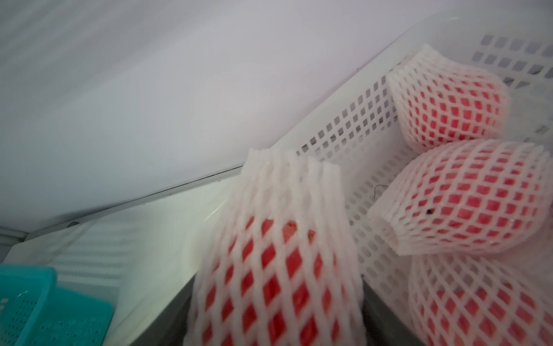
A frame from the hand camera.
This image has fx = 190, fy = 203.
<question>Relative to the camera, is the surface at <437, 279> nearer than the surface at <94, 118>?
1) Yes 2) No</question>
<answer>1</answer>
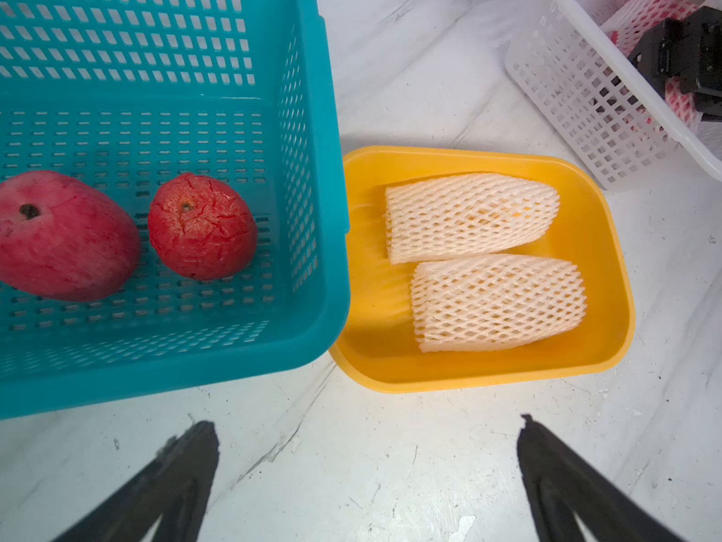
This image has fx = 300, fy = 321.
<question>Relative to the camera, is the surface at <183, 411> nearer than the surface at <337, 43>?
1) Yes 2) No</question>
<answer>1</answer>
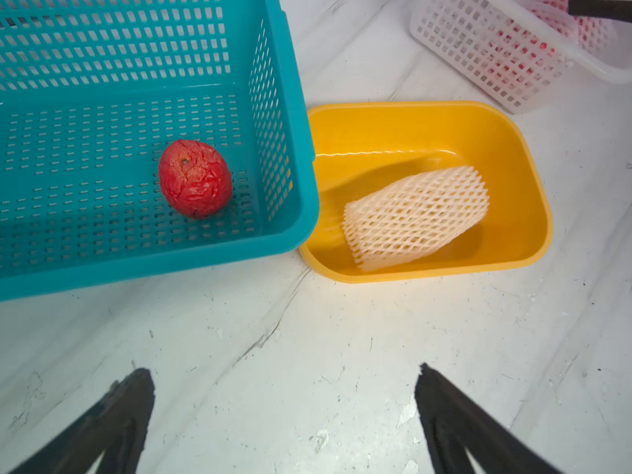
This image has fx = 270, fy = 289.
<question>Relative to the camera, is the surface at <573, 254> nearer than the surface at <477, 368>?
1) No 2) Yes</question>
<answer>1</answer>
